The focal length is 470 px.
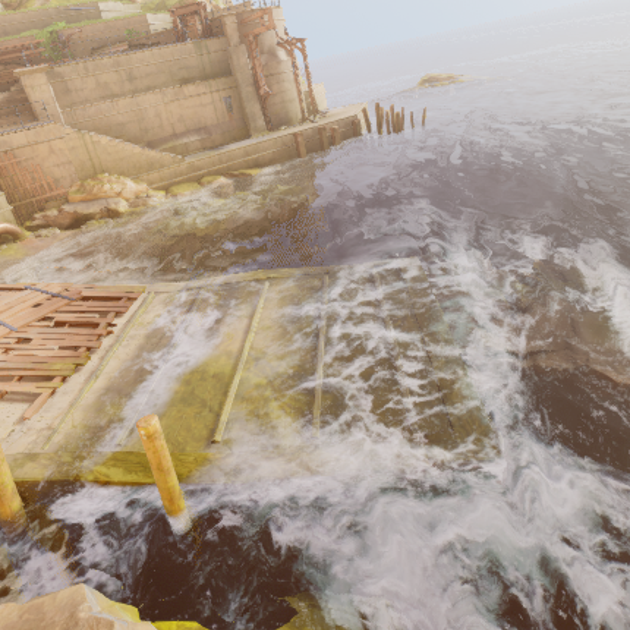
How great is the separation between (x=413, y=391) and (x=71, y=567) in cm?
592

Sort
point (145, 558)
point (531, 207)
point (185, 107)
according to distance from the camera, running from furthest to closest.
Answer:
point (185, 107)
point (531, 207)
point (145, 558)

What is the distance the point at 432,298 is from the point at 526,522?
512 cm

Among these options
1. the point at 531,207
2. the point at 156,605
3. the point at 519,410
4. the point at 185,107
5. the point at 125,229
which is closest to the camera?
the point at 156,605

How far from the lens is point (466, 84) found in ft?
155

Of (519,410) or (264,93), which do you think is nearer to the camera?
(519,410)

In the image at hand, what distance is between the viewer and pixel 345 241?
16.9 metres

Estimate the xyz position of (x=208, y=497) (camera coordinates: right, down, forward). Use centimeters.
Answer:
(-161, 265, 724)

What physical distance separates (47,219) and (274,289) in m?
14.8

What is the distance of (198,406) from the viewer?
8565 millimetres

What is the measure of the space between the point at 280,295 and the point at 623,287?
7.80 metres

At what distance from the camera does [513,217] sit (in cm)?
1607

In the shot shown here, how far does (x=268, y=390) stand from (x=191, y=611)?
3.41 metres

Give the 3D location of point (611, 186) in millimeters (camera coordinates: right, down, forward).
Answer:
(10542, -4675, 16964)

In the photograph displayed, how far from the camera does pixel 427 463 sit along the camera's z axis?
6.92m

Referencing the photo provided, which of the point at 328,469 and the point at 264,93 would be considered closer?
the point at 328,469

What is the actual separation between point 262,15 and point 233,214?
12487 millimetres

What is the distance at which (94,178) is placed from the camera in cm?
2180

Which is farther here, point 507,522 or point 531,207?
point 531,207

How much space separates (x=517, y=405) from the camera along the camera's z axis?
8.39 meters

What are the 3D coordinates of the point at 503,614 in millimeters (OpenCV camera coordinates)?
(2142, 3400, 6006)

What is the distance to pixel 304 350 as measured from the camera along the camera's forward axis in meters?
9.72

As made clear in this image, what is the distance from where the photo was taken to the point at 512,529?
684 cm
